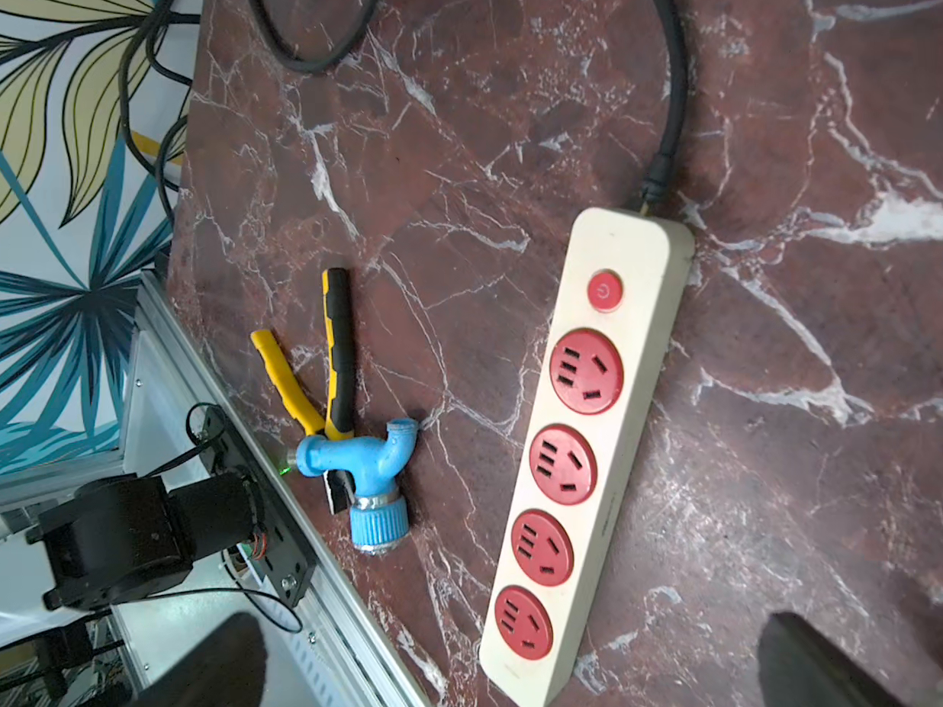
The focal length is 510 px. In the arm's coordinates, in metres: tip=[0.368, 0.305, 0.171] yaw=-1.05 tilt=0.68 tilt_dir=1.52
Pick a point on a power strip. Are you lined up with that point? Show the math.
Power strip: pixel (626, 265)
Spot straight below the gripper: (720, 432)
Error right in the picture ≈ -0.034 m
Error up in the picture ≈ 0.068 m
Picture right, in the arm's axes = (cos(yaw), sin(yaw)) = (cos(-1.05), sin(-1.05)) = (0.498, -0.867)
Picture up, in the arm's axes = (-sin(yaw), cos(yaw)) = (0.867, 0.498)
Move = error right * picture right + error up * picture up = -0.034 * (0.498, -0.867) + 0.068 * (0.867, 0.498) = (0.042, 0.063) m
Target = tip + move = (0.368, 0.305) + (0.042, 0.063) = (0.410, 0.368) m
Distance to move = sqrt(0.042^2 + 0.063^2) = 0.076 m
Lined up (within 0.02 m)? 0.076 >= 0.02, so no
